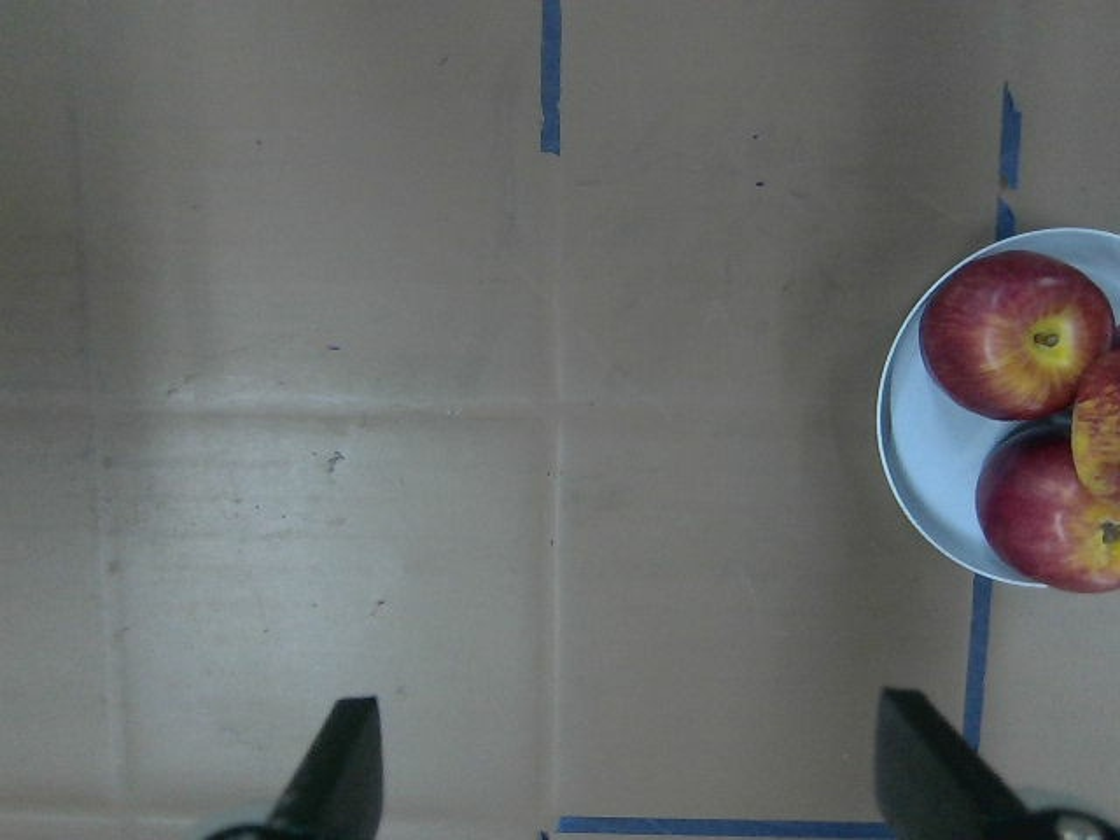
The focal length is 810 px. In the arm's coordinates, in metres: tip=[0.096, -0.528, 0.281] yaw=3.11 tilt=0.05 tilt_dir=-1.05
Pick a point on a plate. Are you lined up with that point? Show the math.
Plate: pixel (921, 455)
Where the gripper would land: (603, 504)
Gap right in the picture ≈ 0.167 m
Gap up in the picture ≈ 0.025 m
Picture right, in the arm's axes = (cos(yaw), sin(yaw)) = (cos(3.11), sin(3.11)) = (-1.000, 0.032)
Picture up, in the arm's axes = (-sin(yaw), cos(yaw)) = (-0.032, -1.000)
Move = gap right × picture right + gap up × picture up = 0.167 × (-1.000, 0.032) + 0.025 × (-0.032, -1.000) = (-0.168, -0.020) m
New position = tip + move = (0.096, -0.528) + (-0.168, -0.020) = (-0.072, -0.548) m
Length of the move = √((-0.168)² + (-0.020)²) = 0.169 m
Lined up (within 0.02 m)? 0.169 ≥ 0.02, so no
